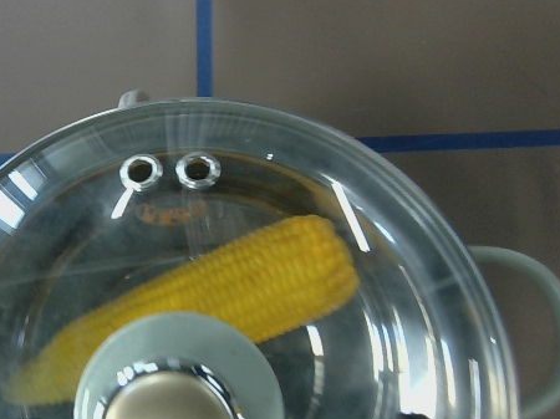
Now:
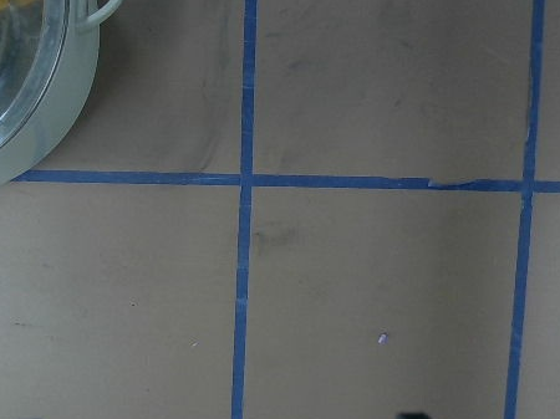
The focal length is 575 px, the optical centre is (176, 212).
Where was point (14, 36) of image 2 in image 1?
[331, 387]
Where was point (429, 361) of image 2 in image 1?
out of view
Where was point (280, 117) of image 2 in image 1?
out of view
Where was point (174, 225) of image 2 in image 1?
out of view
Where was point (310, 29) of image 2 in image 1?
out of view
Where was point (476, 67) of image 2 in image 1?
out of view
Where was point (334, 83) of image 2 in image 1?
out of view
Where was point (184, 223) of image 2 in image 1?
out of view
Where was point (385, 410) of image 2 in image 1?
out of view
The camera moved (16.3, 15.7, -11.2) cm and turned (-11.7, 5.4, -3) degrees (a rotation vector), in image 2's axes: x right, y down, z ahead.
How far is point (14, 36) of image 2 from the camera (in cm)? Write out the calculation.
Match in image 1: (331, 387)
Lens distortion: small
Without the rotation = (331, 387) rotated by (11.7, -5.4, 3) degrees = (263, 268)
Shift in x = 263 − 14 = 249 px
Pixels from centre = 263 − 176 = 87 px
Depth = (focal length × move right − pixels from centre × move ahead) ÷ shift = (575 × 16.3 − 87 × (-11.2)) ÷ 249 = (9372.5 − (-974.4)) ÷ 249 = 10346.9 ÷ 249 = 41.6 cm
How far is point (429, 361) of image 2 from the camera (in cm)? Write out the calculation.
Match in image 1: out of view, so can't triangulate
Estimated depth ≈ 49.4 cm
